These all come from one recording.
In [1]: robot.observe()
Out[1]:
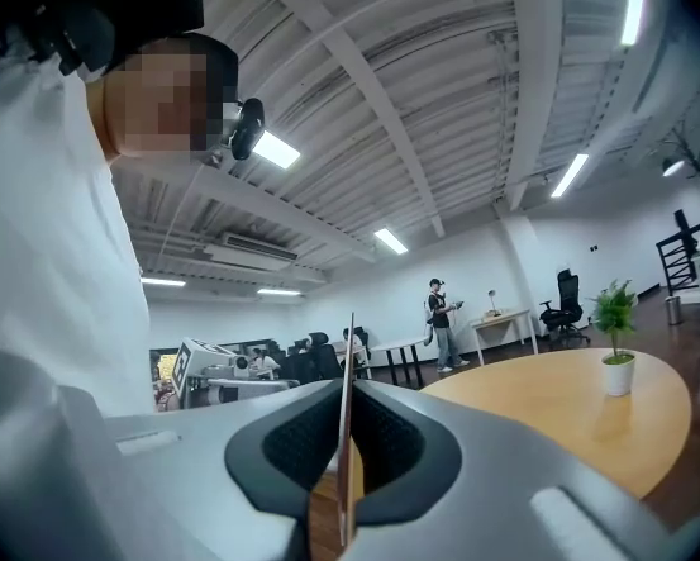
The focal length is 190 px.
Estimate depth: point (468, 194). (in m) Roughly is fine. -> 3.2
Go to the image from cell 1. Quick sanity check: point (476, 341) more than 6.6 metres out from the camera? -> No.
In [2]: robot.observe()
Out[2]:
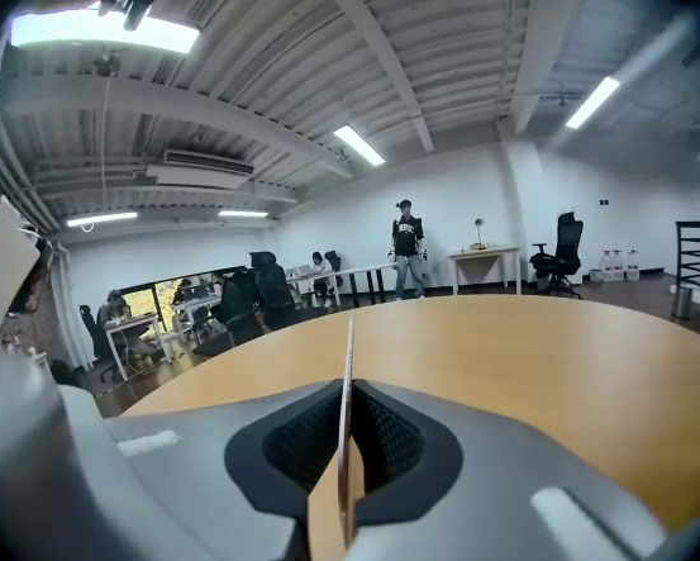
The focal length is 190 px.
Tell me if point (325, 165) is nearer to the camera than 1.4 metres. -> No.
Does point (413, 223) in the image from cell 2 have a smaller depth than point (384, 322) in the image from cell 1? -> Yes.
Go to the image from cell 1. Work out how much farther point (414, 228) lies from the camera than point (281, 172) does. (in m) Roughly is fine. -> 2.1
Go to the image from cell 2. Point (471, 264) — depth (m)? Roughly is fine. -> 3.2
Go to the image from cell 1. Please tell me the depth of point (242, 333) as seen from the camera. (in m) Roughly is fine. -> 5.1
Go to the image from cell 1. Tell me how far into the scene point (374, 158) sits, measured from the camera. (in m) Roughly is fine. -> 2.2
